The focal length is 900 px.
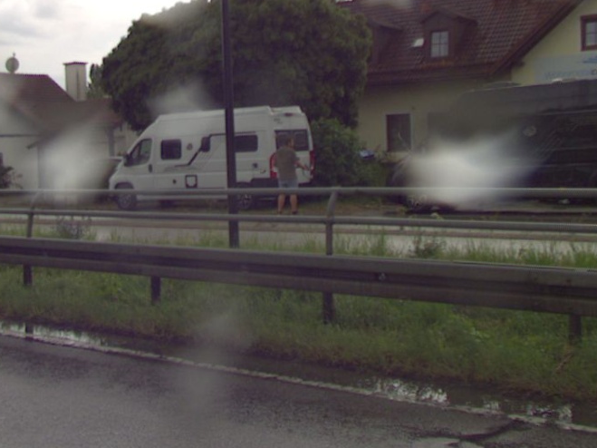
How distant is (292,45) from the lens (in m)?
27.1

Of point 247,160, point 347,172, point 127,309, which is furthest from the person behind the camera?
point 347,172

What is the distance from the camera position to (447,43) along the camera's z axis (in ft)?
114

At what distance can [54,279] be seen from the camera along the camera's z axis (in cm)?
1113

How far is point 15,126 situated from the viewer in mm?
38800

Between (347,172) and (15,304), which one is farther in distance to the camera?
(347,172)

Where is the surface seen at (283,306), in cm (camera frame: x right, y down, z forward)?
(-17, 75, 858)

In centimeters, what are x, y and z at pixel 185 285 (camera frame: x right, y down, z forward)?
(-129, 68, 1021)

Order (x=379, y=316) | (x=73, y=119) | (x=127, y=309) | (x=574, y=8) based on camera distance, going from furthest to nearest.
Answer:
1. (x=73, y=119)
2. (x=574, y=8)
3. (x=127, y=309)
4. (x=379, y=316)

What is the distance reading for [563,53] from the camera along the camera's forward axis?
106ft

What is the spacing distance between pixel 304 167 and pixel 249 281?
42.7ft

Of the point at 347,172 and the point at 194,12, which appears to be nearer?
the point at 347,172

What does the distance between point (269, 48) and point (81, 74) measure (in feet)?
109

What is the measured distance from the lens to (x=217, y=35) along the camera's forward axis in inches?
1041

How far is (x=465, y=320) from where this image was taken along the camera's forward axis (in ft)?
27.5

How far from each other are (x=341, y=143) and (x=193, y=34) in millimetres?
6461

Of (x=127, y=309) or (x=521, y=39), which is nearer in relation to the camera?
(x=127, y=309)

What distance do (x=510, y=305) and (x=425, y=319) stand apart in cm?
139

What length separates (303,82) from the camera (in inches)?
1080

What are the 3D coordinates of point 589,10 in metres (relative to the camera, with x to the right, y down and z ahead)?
(9.40, -6.90, 31.69)

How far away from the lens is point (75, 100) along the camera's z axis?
2233 inches

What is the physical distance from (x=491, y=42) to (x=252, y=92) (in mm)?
11354

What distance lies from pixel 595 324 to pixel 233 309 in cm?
317
